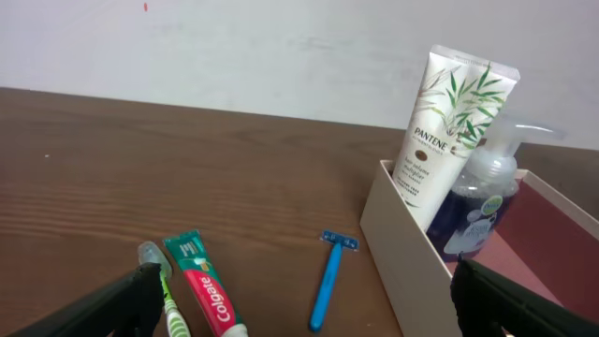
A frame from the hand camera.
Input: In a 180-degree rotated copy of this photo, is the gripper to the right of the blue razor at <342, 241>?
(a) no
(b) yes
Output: b
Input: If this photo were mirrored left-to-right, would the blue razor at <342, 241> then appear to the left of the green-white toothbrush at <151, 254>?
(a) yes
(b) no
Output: a
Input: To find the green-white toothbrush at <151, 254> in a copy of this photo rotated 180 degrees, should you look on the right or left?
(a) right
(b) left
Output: a
